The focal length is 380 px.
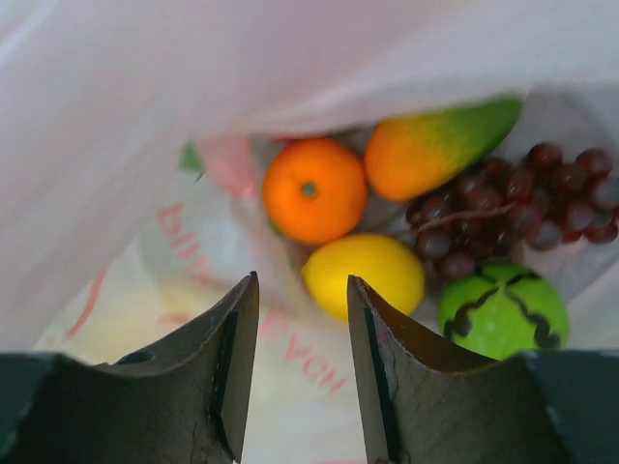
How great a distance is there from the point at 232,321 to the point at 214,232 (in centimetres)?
13.8

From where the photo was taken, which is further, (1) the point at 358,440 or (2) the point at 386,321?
(1) the point at 358,440

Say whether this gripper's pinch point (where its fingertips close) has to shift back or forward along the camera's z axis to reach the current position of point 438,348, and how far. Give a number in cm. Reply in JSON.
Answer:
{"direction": "back", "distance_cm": 7.1}

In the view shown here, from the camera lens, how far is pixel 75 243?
0.180 metres

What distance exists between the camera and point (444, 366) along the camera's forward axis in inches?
2.55

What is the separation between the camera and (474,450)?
0.149ft

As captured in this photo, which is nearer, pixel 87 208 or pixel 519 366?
pixel 519 366

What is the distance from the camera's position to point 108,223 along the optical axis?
0.180 metres

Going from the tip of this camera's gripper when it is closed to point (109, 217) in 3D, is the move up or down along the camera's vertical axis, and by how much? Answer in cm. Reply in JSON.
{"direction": "up", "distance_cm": 2.8}

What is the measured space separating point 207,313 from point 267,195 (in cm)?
16.3

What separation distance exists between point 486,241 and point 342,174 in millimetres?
104

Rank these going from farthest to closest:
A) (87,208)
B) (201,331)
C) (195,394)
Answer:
(87,208), (201,331), (195,394)

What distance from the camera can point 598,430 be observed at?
30 mm

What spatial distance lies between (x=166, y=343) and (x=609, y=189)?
26.2 cm

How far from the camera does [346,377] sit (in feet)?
0.795

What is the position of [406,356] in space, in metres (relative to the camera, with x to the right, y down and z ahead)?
(0.019, 0.024, 0.073)

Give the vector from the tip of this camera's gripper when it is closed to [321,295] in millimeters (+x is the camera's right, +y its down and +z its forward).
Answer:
(12, 23, 116)

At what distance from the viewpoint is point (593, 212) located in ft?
0.772

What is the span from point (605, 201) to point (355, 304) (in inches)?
7.93

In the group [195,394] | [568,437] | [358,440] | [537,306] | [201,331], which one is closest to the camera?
[568,437]

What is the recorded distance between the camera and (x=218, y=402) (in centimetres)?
7.9

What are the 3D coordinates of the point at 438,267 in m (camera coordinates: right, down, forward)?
(0.089, 0.023, 0.258)

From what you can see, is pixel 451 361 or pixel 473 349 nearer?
pixel 451 361

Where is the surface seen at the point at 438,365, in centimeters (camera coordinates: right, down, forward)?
(2.3, 2.3, 6.5)

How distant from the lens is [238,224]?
229 mm

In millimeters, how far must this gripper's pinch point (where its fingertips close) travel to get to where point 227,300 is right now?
39

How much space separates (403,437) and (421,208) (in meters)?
0.210
